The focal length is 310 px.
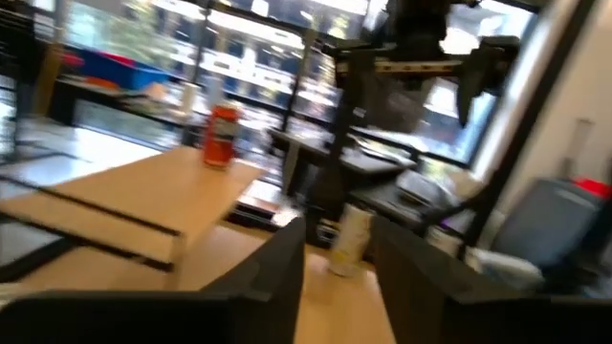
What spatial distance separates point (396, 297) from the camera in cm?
8.3

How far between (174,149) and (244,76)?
2849mm

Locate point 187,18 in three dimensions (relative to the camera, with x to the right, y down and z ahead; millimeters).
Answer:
(-1241, -1608, 3148)

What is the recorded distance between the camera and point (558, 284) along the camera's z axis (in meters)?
0.717

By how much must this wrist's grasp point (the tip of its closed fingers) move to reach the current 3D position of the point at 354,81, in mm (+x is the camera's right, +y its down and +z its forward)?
(39, -121, 226)

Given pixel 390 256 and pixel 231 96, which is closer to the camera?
pixel 390 256

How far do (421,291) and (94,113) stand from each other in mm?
4060

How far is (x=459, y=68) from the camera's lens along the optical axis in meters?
0.318

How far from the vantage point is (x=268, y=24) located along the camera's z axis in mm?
3178

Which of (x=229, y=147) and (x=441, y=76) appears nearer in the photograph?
(x=441, y=76)

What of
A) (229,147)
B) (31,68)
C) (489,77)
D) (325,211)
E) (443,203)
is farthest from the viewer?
(31,68)

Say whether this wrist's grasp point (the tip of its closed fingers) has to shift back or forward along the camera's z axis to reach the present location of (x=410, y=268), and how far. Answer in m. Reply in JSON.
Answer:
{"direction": "back", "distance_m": 0.036}

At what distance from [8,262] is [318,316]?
17.46 inches

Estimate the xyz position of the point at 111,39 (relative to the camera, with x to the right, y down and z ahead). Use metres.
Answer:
(-2.030, -1.396, 3.147)

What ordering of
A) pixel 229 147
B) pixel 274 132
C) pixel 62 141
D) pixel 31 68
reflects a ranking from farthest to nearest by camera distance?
pixel 62 141
pixel 31 68
pixel 274 132
pixel 229 147

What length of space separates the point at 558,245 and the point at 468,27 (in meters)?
2.595

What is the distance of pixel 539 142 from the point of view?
2966 mm

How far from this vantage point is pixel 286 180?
118.7 cm

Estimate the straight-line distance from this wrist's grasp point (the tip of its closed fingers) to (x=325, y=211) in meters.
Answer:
0.637

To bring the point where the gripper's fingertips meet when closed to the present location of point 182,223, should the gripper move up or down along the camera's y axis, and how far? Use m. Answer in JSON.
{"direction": "down", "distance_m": 0.040}

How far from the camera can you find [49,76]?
78.30 inches

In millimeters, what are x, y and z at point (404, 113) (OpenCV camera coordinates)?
(366, -239, 1188)

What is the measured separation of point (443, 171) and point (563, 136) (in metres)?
1.165

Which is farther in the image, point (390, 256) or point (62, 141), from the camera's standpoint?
point (62, 141)

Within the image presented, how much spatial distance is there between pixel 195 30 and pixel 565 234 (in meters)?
3.436

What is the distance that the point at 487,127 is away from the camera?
350.1cm

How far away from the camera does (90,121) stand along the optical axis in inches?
131.18
